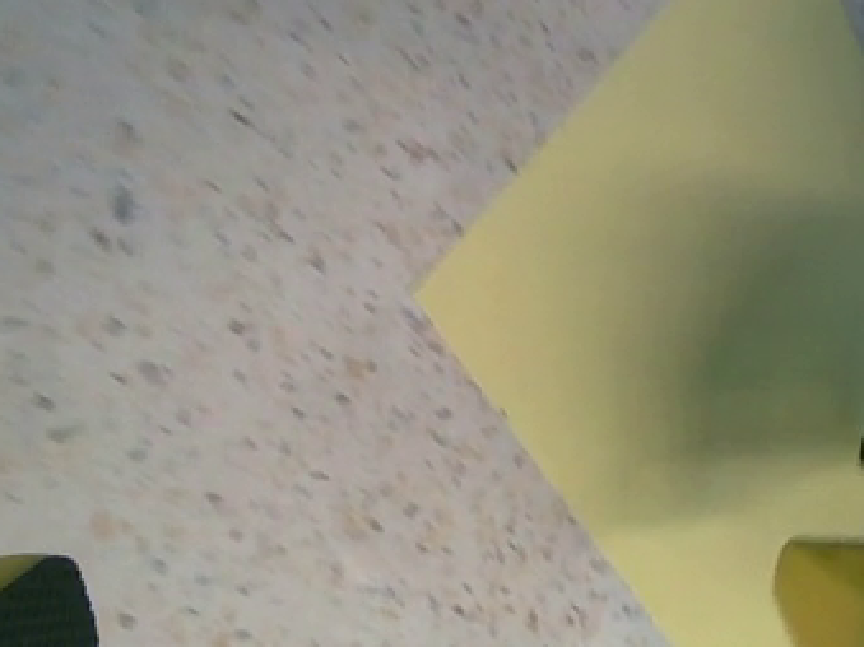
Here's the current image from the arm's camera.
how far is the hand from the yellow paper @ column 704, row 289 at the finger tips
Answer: Approximately 18.8 centimetres.
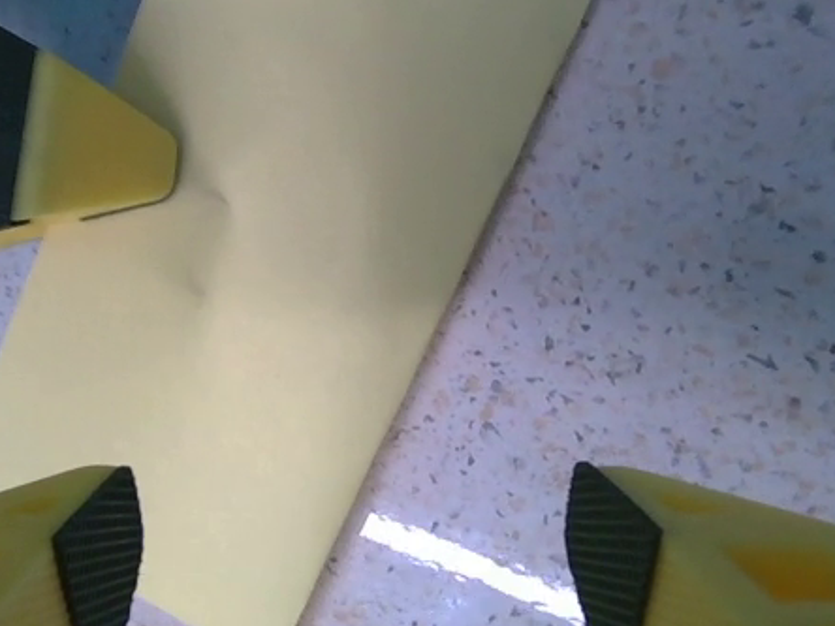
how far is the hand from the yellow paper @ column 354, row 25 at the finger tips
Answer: Approximately 11.1 centimetres.
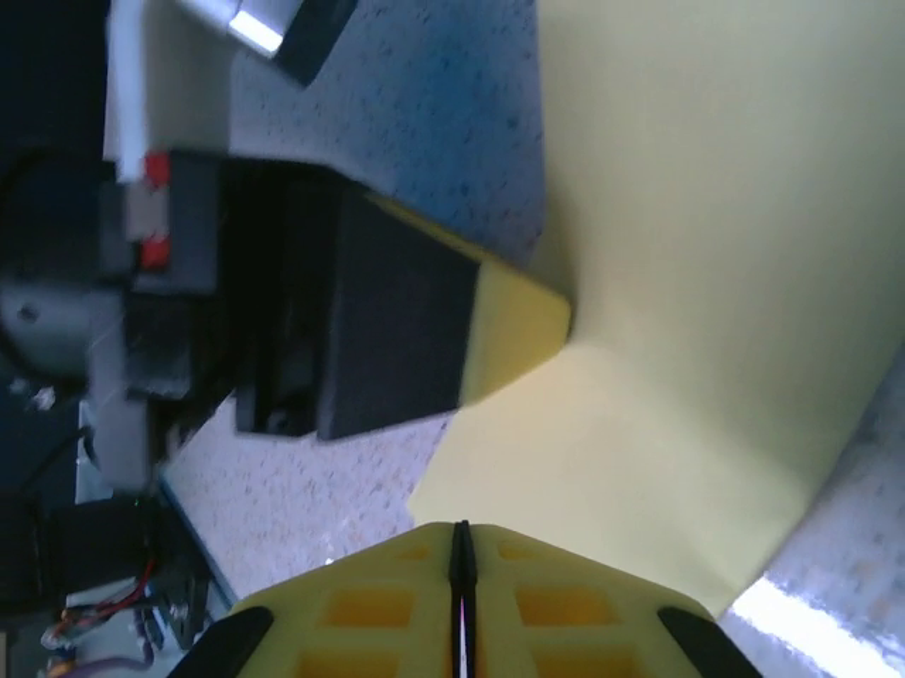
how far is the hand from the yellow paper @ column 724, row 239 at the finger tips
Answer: Approximately 9.0 centimetres.
